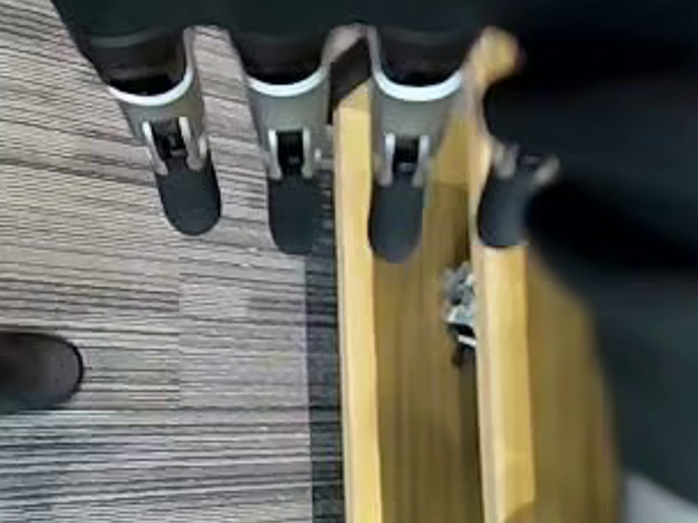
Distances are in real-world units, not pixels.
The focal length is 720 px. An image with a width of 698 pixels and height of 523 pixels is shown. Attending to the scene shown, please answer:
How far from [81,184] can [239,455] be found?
0.887 feet

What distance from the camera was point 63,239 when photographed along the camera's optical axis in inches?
24.35

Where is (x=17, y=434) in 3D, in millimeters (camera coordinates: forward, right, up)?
(567, -258, -137)

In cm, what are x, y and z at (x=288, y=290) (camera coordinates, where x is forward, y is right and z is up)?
(71.0, -5.8, -2.9)

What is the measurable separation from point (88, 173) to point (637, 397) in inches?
24.84

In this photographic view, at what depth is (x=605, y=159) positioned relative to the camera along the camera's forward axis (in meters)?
0.059

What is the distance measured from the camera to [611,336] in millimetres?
64

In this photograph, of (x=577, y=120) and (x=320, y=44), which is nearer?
(x=577, y=120)

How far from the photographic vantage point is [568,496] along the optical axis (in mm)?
447

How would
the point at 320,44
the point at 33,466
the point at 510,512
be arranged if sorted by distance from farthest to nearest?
the point at 33,466, the point at 510,512, the point at 320,44

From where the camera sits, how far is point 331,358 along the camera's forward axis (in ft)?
2.351

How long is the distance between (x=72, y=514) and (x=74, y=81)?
36.2 cm

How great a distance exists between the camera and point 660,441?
62 millimetres

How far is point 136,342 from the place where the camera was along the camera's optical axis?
628 mm

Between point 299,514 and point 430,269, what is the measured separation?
266 millimetres

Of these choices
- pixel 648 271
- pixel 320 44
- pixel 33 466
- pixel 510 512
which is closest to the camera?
pixel 648 271

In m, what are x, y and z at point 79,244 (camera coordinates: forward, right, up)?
(0.624, -0.223, 0.012)

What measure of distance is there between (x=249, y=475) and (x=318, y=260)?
0.736 ft

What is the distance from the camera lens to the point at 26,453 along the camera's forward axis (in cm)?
56.8

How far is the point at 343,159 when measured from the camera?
0.653 m

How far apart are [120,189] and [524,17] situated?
2.049 ft

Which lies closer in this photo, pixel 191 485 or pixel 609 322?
pixel 609 322

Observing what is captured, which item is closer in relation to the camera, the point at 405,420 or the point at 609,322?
the point at 609,322
